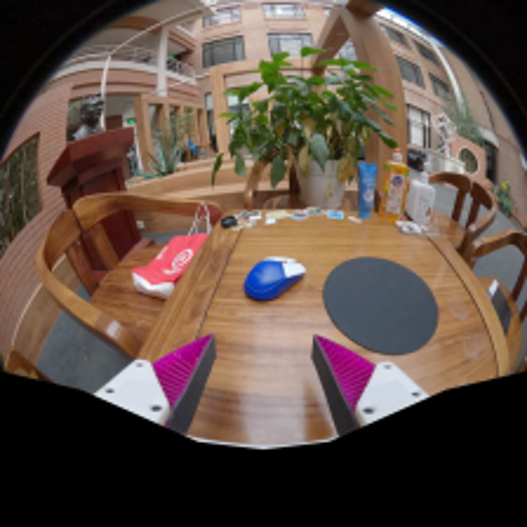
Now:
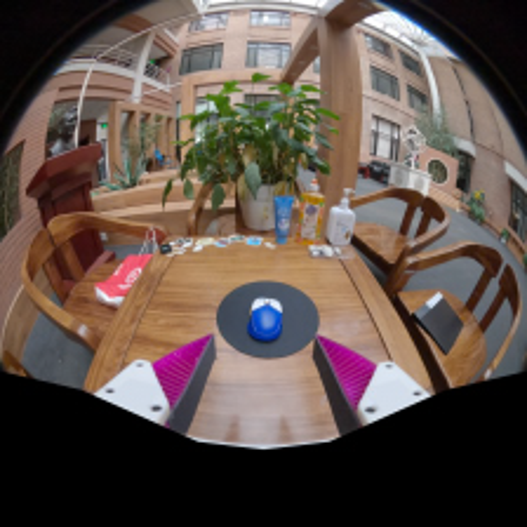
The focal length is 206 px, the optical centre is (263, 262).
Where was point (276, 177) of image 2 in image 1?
[338, 152]
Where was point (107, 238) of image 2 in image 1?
[144, 226]
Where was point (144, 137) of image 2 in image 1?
[176, 128]
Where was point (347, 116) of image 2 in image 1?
[391, 98]
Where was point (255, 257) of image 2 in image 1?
[343, 231]
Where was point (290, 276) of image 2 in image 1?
[390, 252]
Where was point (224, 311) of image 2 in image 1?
[332, 295]
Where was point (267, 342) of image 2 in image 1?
[395, 332]
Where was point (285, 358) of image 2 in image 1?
[418, 351]
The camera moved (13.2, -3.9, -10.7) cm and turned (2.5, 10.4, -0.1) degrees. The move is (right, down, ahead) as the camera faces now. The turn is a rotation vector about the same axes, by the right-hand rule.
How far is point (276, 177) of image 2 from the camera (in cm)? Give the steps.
In image 1: (338, 152)
Lens distortion: too large to triangulate
Depth by eye ≈ 101.8 cm
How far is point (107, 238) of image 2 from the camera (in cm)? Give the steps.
In image 1: (144, 226)
Lens distortion: too large to triangulate
Depth by eye ≈ 172.3 cm
